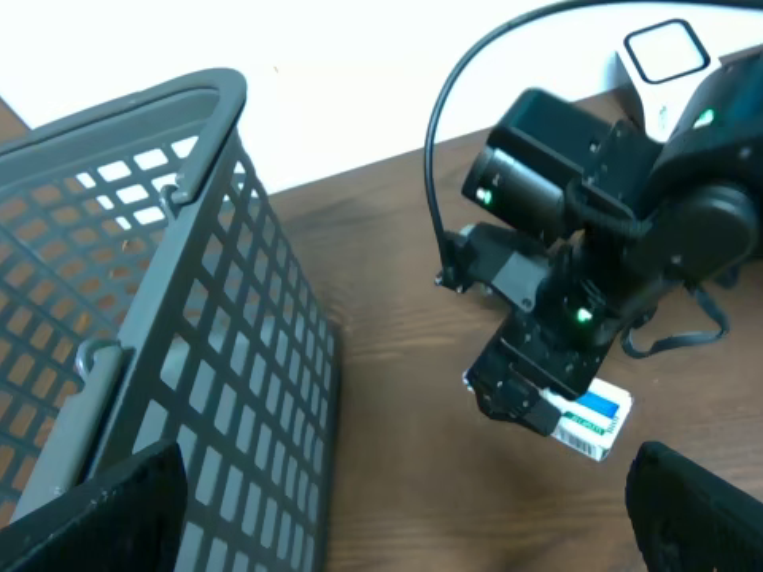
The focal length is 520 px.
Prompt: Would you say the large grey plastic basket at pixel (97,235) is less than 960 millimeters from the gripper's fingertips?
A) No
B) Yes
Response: B

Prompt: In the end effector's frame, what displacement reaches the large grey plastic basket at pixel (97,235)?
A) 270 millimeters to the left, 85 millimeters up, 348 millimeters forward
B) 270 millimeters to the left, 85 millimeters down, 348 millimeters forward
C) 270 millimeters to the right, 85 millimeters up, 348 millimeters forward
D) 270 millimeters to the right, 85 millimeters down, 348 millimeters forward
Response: B

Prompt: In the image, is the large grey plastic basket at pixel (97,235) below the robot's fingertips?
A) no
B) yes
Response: A

